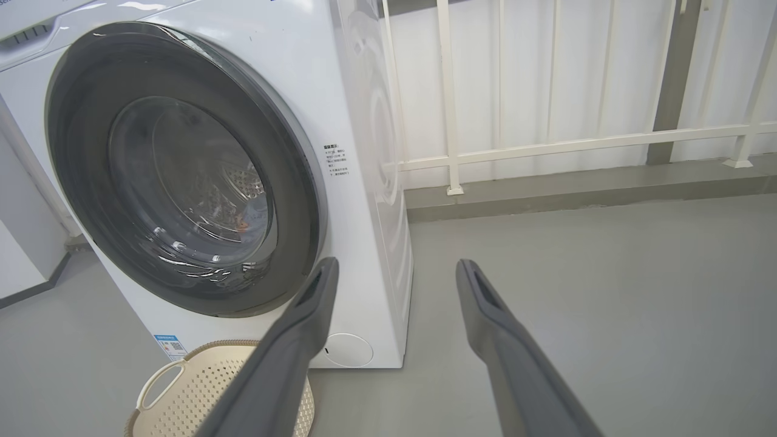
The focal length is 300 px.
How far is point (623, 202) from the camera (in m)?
1.120
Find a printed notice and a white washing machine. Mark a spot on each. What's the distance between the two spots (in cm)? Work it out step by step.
Printed notice: at (332, 150), depth ≈ 42.9 cm
White washing machine: at (201, 108), depth ≈ 41.5 cm
Offset in the image plane ≈ 19.3 cm
Depth offset = 42.9 - 41.5 = 1.4 cm
Total distance = √(offset in the image plane² + depth offset²) = √(19.3² + 1.4²) = 19.4 cm
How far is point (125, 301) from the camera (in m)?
1.021
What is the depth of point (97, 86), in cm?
41.3
